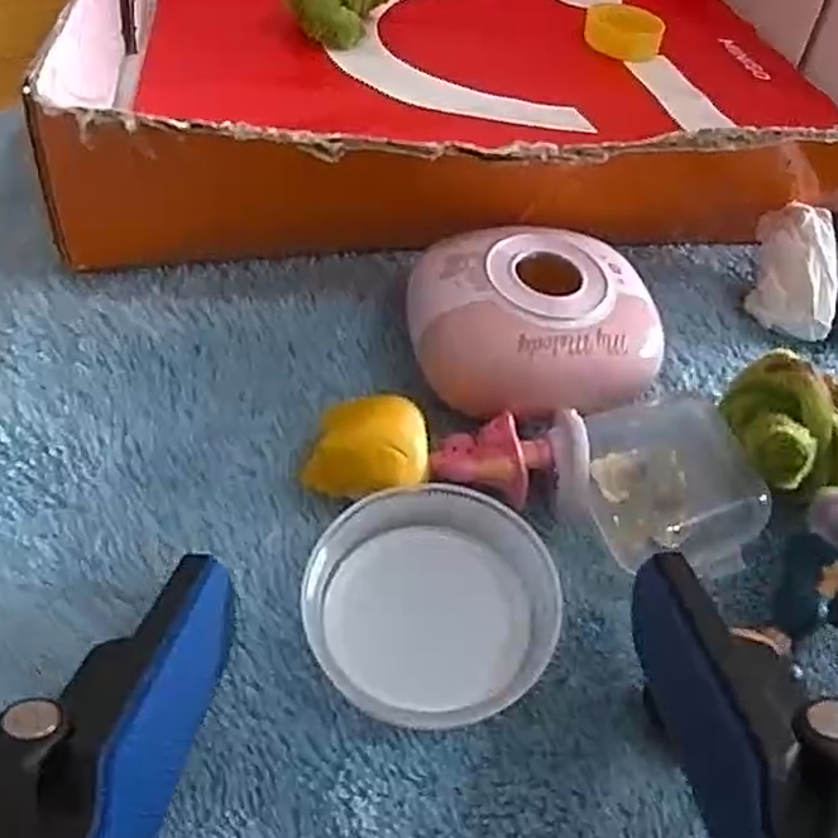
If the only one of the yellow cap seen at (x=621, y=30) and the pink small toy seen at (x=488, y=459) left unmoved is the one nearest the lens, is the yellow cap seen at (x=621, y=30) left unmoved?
No.

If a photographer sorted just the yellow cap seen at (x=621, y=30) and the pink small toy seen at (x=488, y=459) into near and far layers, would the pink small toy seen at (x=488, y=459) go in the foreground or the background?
The foreground.

